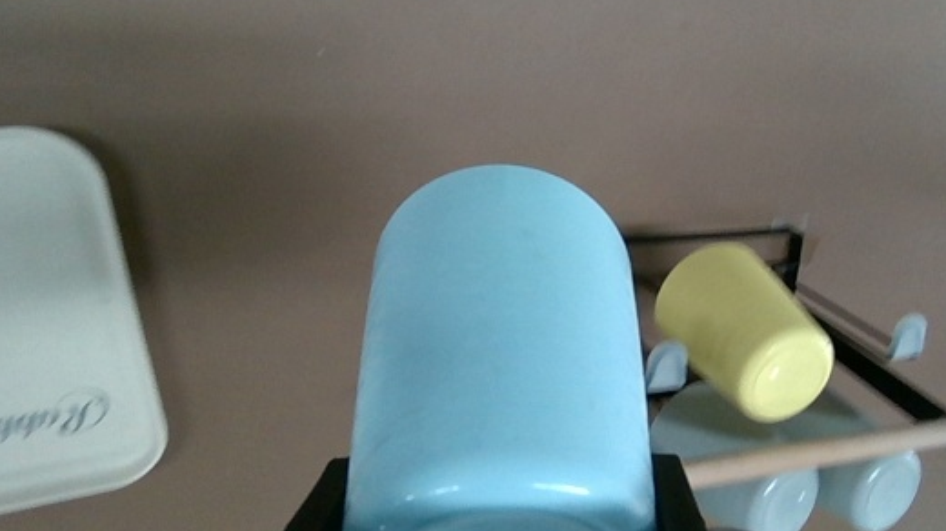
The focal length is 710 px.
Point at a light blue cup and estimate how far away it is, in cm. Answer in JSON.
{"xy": [499, 520], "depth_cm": 11.2}
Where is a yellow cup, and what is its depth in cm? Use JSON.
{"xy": [750, 339], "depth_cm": 35.1}
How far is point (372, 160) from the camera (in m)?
0.424
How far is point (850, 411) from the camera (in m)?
0.441
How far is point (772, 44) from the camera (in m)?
0.486
